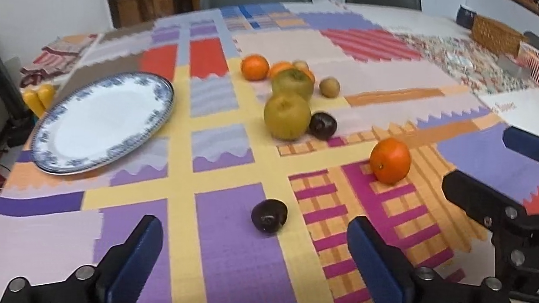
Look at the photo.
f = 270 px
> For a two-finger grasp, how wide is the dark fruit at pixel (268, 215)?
About 27mm.
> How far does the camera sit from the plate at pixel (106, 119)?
About 319mm.
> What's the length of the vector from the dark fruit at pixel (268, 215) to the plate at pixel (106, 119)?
About 259mm.
